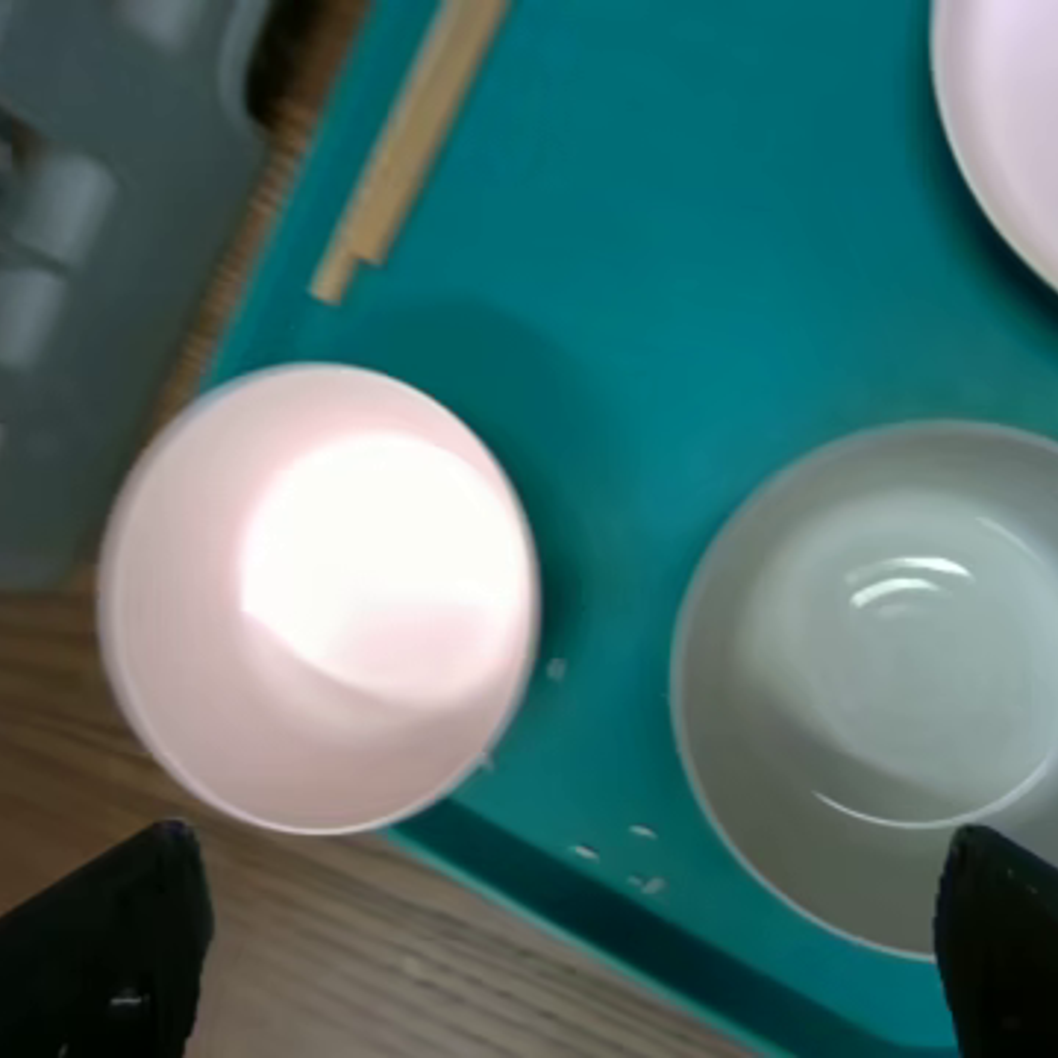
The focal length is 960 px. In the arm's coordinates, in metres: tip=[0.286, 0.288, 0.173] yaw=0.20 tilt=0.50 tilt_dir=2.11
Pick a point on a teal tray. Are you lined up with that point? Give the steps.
Teal tray: pixel (703, 280)
Spot straight below the gripper: (671, 697)
Offset right in the picture ≈ 0.005 m
Offset up in the picture ≈ 0.113 m
Picture right, in the arm's axes = (cos(yaw), sin(yaw)) = (cos(0.20), sin(0.20)) = (0.980, 0.199)
Picture up, in the arm's axes = (-sin(yaw), cos(yaw)) = (-0.199, 0.980)
Move = offset right * picture right + offset up * picture up = 0.005 * (0.980, 0.199) + 0.113 * (-0.199, 0.980) = (-0.018, 0.112) m
Target = tip + move = (0.286, 0.288) + (-0.018, 0.112) = (0.268, 0.400) m
Length of the move = sqrt((-0.018)^2 + 0.112^2) = 0.113 m
Lined up (within 0.02 m)? 0.113 >= 0.02, so no
